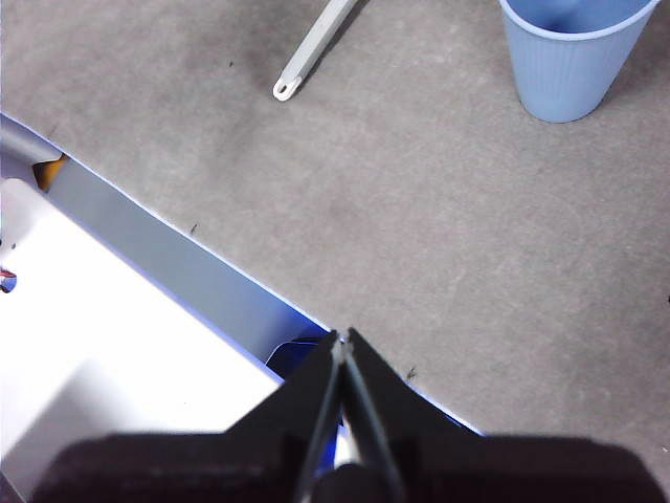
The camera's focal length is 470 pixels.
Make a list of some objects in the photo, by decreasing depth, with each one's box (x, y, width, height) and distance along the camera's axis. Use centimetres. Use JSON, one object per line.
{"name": "gray plastic handle utensil", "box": [273, 0, 85, 101], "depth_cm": 39.6}
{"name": "blue plastic cup", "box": [499, 0, 161, 123], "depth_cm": 25.1}

